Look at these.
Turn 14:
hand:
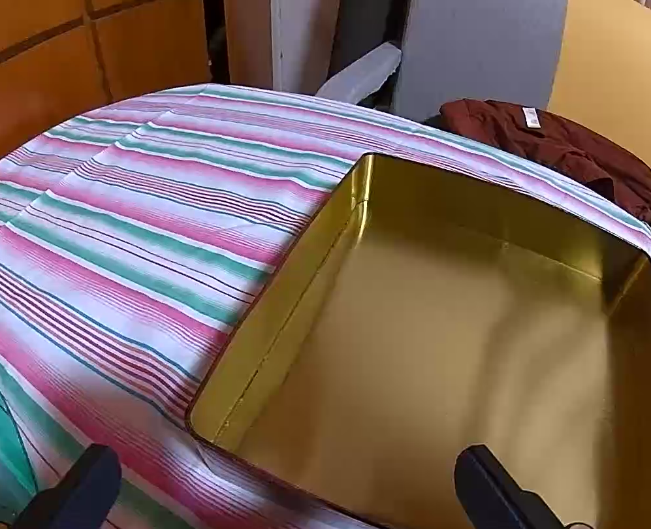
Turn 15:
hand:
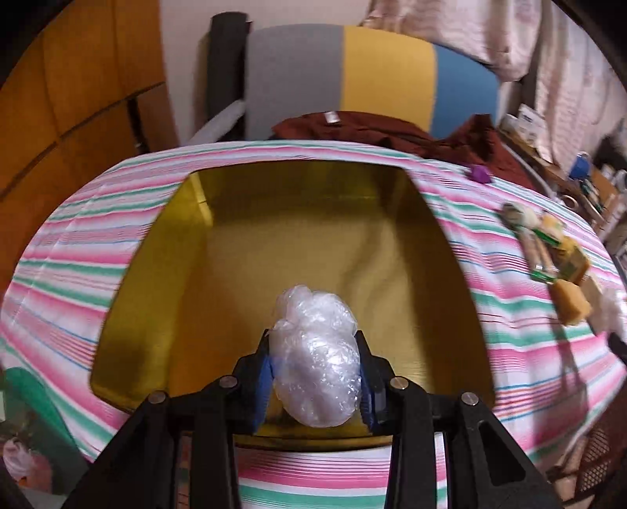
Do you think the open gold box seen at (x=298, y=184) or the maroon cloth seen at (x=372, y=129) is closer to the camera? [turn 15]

I'd say the open gold box.

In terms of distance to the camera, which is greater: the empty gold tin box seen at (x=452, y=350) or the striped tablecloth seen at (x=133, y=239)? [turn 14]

The striped tablecloth is farther.

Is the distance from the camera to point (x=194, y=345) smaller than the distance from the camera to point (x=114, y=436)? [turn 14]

nope

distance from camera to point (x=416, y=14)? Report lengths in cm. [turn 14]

84.3 cm, roughly.

